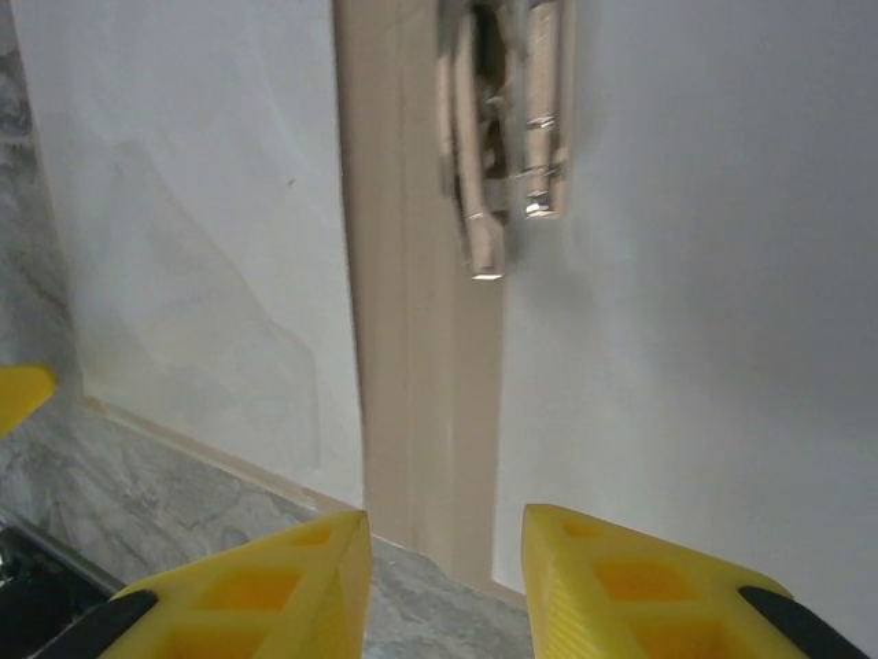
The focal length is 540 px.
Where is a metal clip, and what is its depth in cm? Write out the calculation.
Location: (501, 89)
Endpoints: (438, 138), (567, 140)
Size in pixels = √((567 − 438)² + (140 − 138)²) = 129 px
Physical size ≈ 3.4 cm
Depth = focal length × physical size / size in pixels = 540 × 3.4 / 129 = 14.2 cm
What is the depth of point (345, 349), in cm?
18.8
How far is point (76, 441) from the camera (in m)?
0.344
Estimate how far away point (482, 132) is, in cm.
13.6
